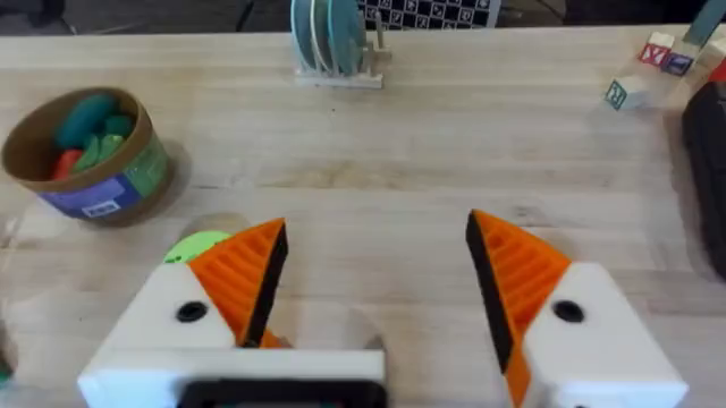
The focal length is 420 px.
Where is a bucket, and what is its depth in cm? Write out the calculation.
Position in the image: (107, 194)
Edge pixels: (54, 99), (117, 223)
Span in the image = √((117 - 54)² + (223 - 99)²) = 139 px
Actual span ≈ 15.5 cm
Depth = focal length × actual span / span in the image = 420 × 15.5 / 139 = 46.8 cm
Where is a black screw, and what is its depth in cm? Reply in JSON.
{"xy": [193, 311], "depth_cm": 12.2}
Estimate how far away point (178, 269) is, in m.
0.138
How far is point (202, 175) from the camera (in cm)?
51.1
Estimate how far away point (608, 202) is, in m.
0.452
